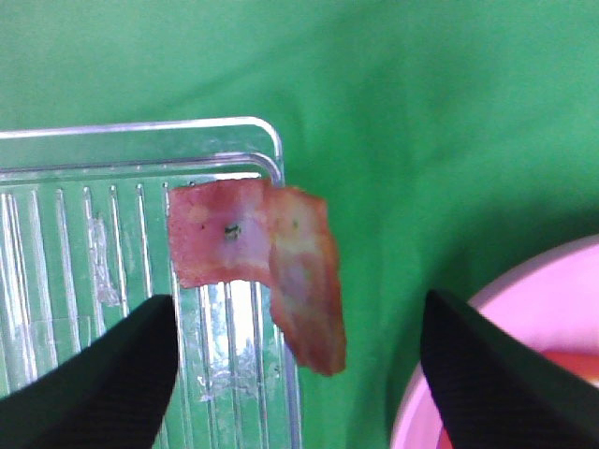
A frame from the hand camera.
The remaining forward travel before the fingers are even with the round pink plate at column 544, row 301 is 6cm.
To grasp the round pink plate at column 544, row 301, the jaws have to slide right.
